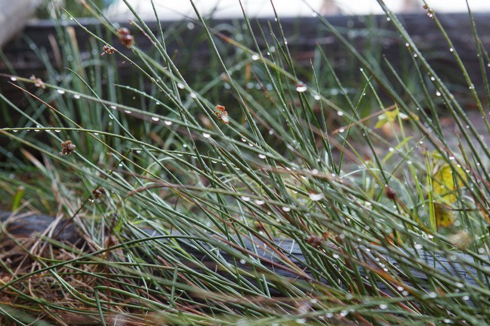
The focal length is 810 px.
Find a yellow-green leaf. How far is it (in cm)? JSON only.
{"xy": [446, 184], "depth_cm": 96.7}
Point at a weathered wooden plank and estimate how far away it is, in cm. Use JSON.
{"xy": [270, 259], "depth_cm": 84.3}
